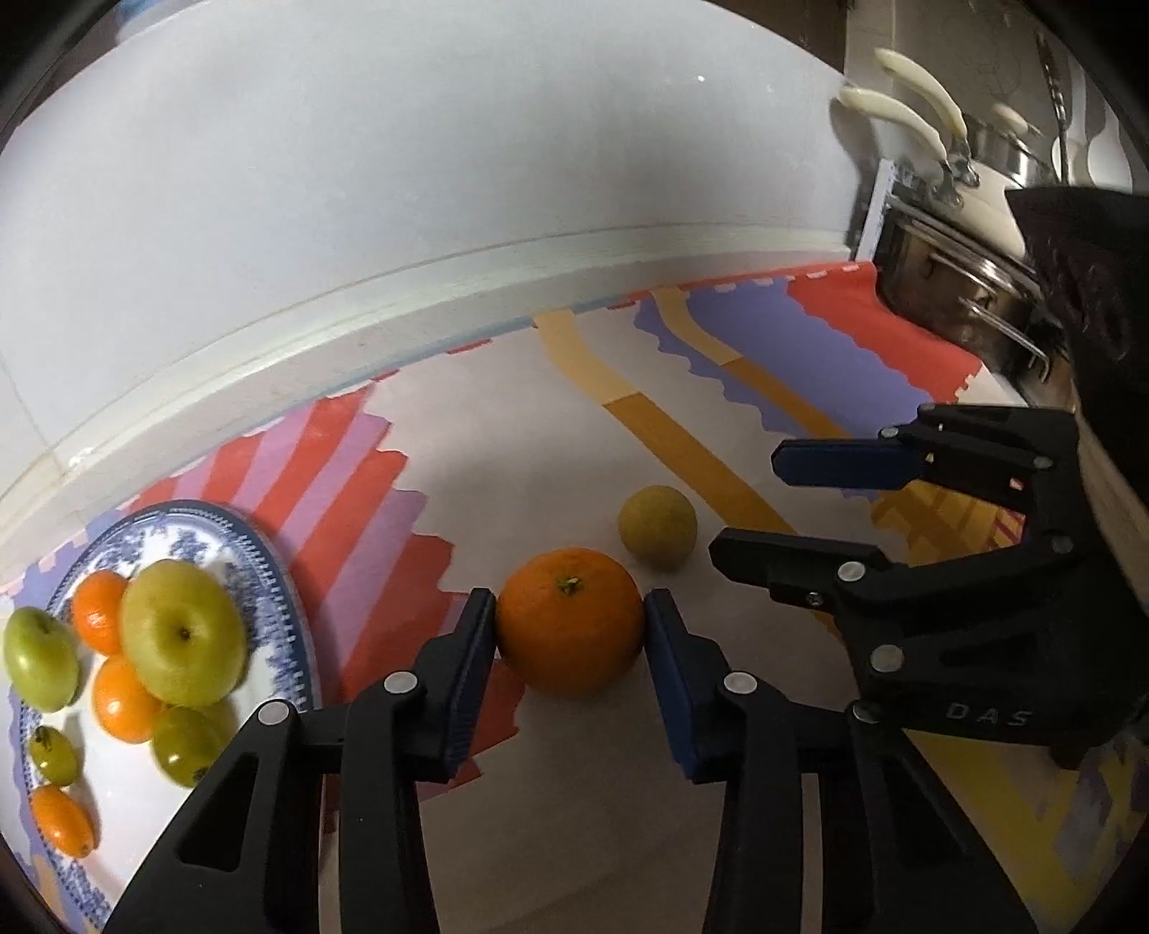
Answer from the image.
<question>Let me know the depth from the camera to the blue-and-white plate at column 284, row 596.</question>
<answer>Maybe 12.4 cm.</answer>
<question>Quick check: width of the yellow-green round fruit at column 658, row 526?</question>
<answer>Roughly 3.0 cm.</answer>
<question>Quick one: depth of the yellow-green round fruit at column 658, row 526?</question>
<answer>14.3 cm, roughly.</answer>
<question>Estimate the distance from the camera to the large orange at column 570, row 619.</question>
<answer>Approximately 10.2 cm.</answer>
